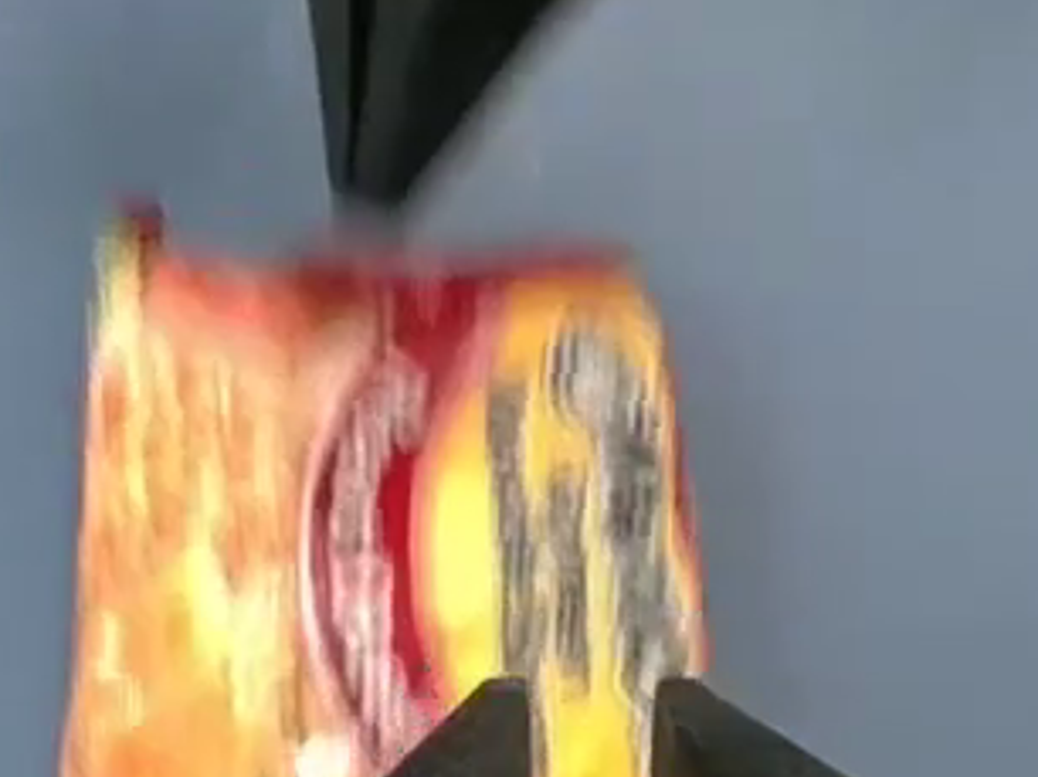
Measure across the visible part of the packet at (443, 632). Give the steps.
True span ≈ 9.7 cm
Endpoints: (80, 603), (702, 653)
Span in the image = sqrt((702 - 80)^2 + (653 - 603)^2) = 624 px
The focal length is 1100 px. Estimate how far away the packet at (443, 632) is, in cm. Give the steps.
Distance from the camera = focal length * true span / span in the image = 1100 * 9.7 / 624 = 17.1 cm
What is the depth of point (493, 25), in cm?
18.8
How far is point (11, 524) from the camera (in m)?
0.192
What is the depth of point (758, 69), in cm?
30.6
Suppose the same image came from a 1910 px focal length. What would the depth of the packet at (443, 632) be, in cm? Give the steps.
Distance from the camera = focal length * true span / span in the image = 1910 * 9.7 / 624 = 29.7 cm
